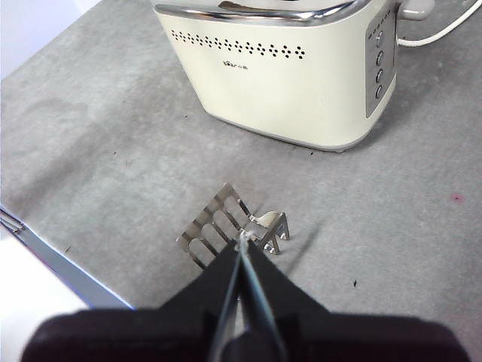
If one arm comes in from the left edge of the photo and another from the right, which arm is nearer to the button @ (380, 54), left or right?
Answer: right
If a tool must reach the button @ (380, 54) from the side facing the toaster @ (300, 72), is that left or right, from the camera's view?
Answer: left
